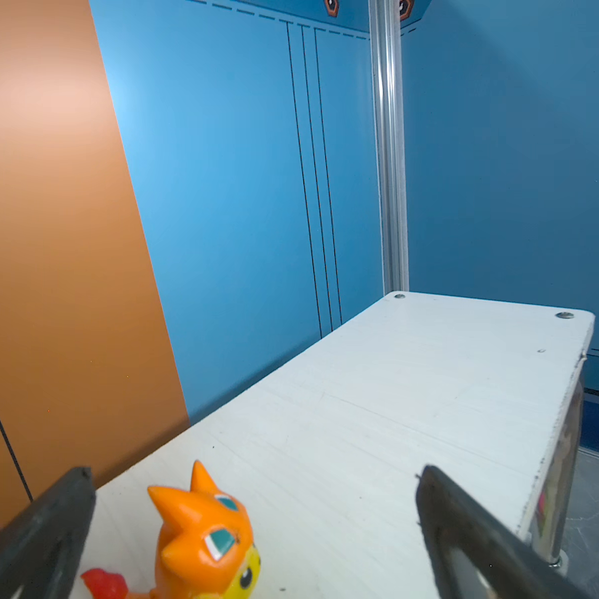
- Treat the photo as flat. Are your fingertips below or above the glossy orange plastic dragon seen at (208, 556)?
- Above
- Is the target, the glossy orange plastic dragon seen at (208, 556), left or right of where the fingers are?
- Left!
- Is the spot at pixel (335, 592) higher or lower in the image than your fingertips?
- Lower
